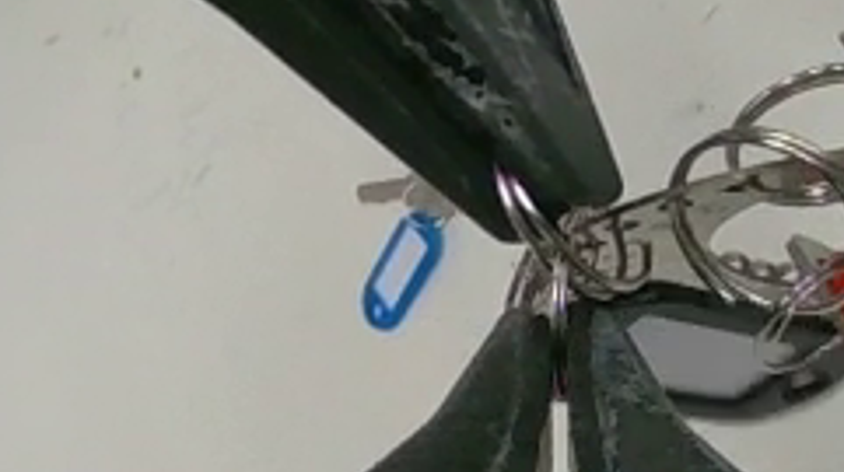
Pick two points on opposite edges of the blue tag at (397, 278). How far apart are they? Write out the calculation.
Physical span ≈ 4.8 cm
Edges: (369, 325), (434, 217)
Apparent span = √((434 - 369)² + (325 - 217)²) = 126 px
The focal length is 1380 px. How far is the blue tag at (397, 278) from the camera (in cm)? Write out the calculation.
Distance = focal length · physical span / apparent span = 1380 · 4.8 / 126 = 52.6 cm
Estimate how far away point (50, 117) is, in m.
0.667
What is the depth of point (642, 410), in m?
0.111
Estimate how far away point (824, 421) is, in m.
0.388
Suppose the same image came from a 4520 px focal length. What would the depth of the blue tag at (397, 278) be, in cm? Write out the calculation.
Distance = focal length · physical span / apparent span = 4520 · 4.8 / 126 = 172.2 cm
